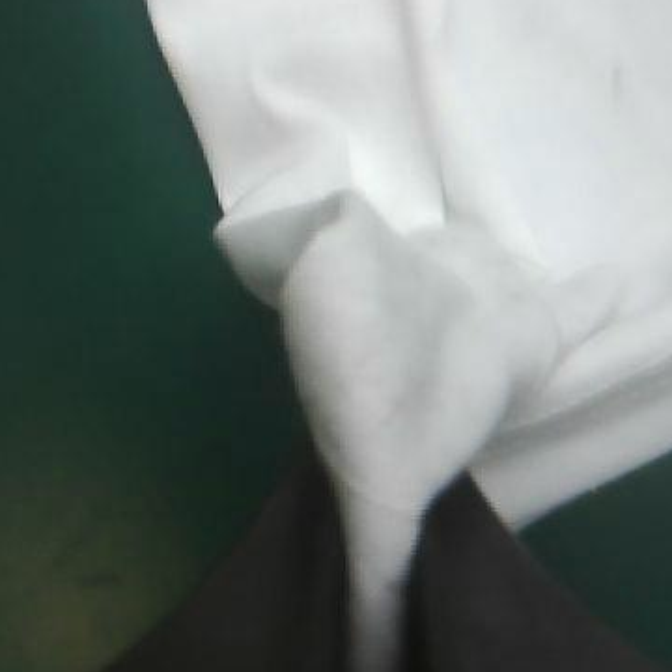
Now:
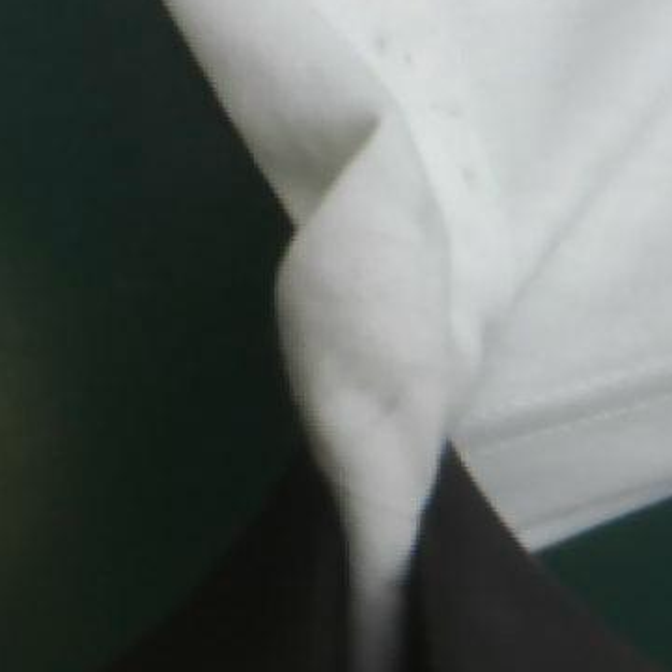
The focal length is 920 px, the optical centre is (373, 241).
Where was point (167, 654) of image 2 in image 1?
on the gripper
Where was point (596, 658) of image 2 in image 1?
on the gripper
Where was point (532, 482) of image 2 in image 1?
out of view
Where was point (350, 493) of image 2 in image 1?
on the gripper
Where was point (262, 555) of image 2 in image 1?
on the gripper
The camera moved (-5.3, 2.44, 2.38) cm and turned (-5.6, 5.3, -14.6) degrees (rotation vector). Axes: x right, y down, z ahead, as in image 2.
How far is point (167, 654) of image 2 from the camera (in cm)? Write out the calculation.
Same point in image 1: it moves with the camera, so can't triangulate
Depth ~ 6.8 cm
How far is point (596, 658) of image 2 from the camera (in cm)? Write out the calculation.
Same point in image 1: it moves with the camera, so can't triangulate
Depth ~ 6.8 cm
